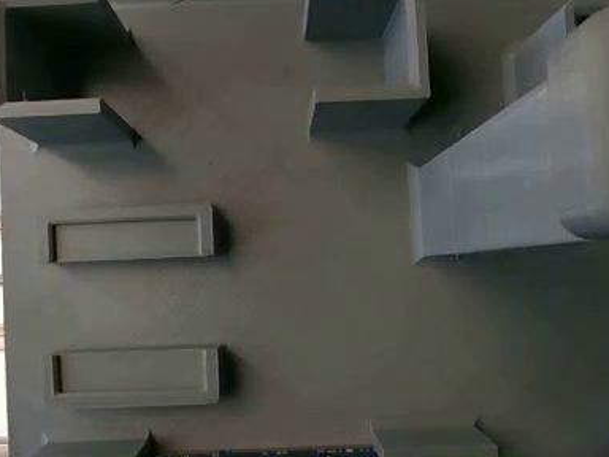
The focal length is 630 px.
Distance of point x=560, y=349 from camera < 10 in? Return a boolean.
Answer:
true
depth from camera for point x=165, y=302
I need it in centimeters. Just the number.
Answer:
21.1
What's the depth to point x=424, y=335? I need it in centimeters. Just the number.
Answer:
21.5
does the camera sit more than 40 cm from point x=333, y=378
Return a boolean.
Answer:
false
